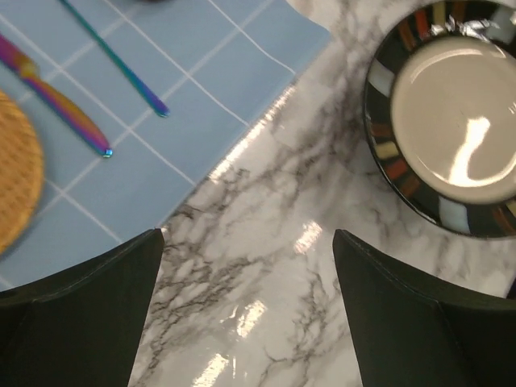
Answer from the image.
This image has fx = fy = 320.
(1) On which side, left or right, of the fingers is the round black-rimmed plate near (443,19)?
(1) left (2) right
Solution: 2
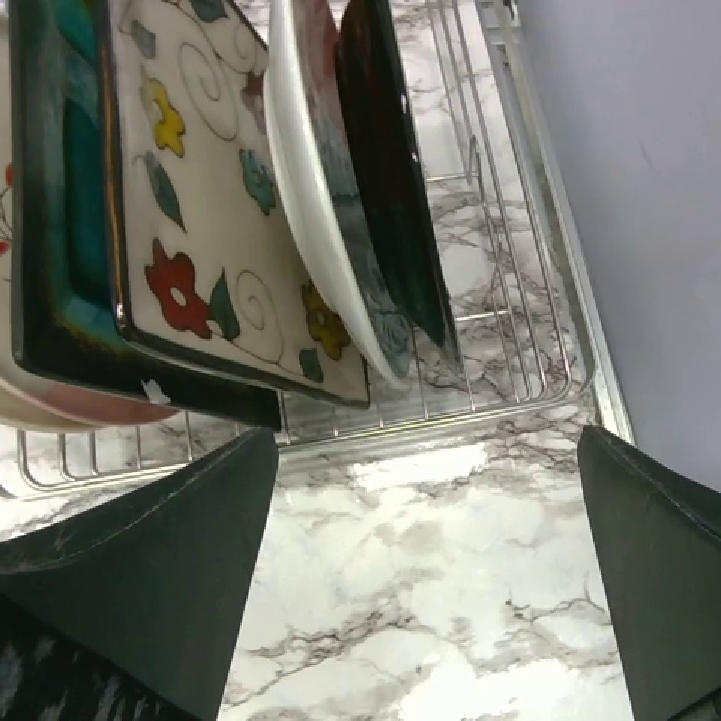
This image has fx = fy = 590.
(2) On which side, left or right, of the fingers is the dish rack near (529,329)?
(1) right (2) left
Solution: 1
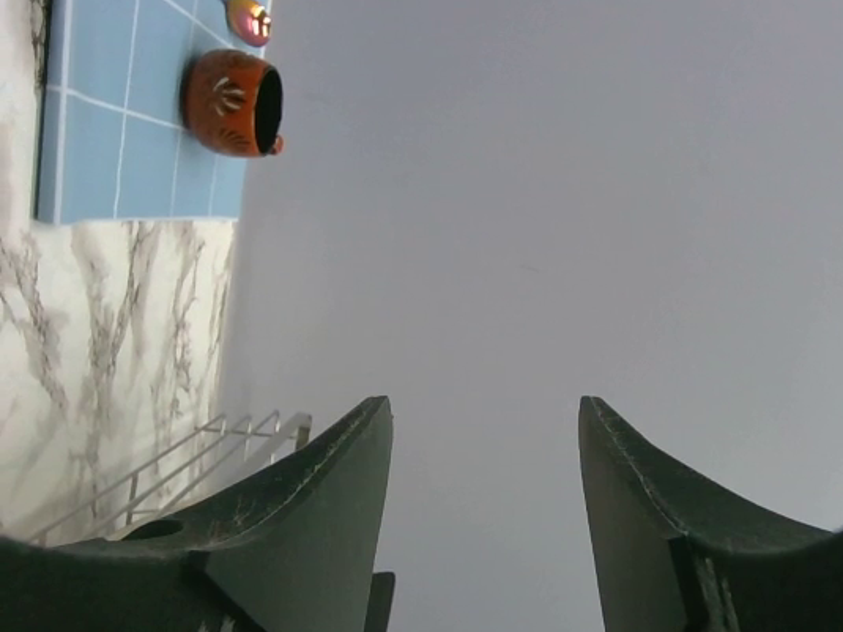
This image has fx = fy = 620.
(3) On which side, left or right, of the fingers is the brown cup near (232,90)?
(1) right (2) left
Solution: 2
